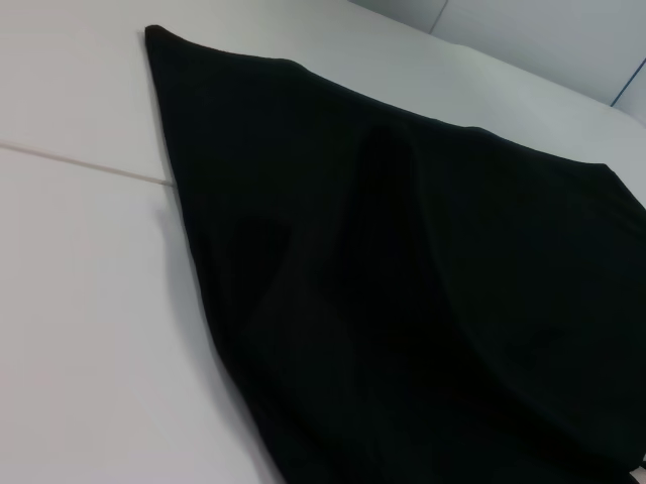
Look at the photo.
Operator: Where along the depth axis is the spot at 98,289, counting from the camera (inches)? Just the number.
Robot: 9.5
Operator: Where along the depth axis is the spot at 368,137, counting from the camera (inches)? Just the number.
Robot: 18.4
Operator: Where along the depth axis is the spot at 350,163, counting from the camera (inches)? Just the number.
Robot: 16.6
Operator: Where along the depth axis is the spot at 100,358, counting from the camera (inches)? Just the number.
Robot: 8.5
Operator: Where along the depth axis is the spot at 292,304, counting from the camera (inches)? Just the number.
Robot: 11.0
Operator: Where along the depth axis is the spot at 236,412, counting from the camera (inches)? Just the number.
Robot: 8.8
Operator: Tell me the distance from the camera to the spot at 18,269. Report lengths in inches. Just the number.
Robot: 9.2
